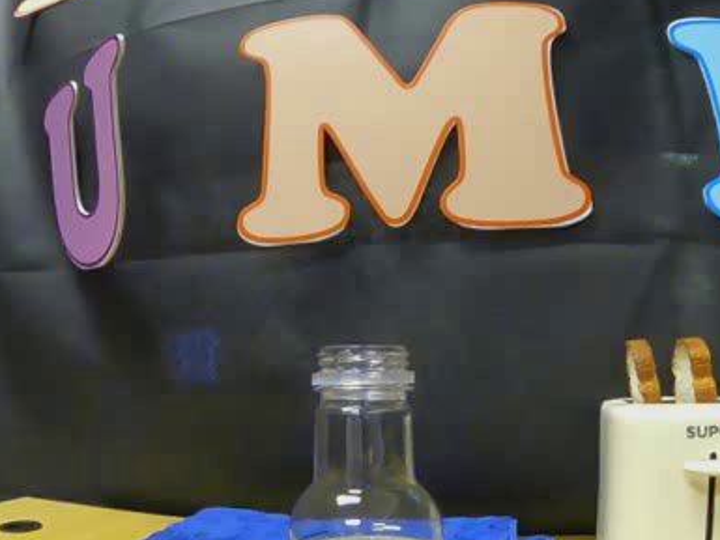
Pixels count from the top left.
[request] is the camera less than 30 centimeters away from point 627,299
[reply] No.
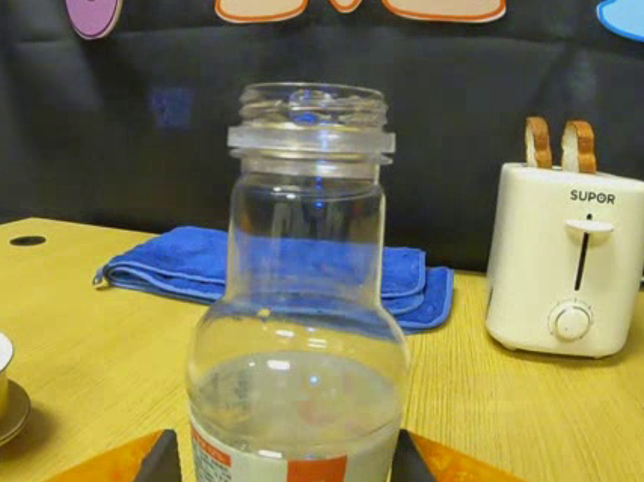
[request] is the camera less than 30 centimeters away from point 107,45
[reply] No.
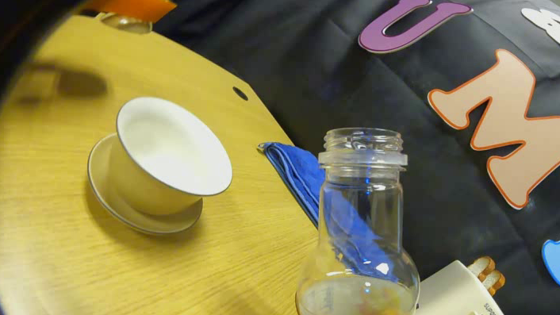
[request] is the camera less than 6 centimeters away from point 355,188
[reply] No.
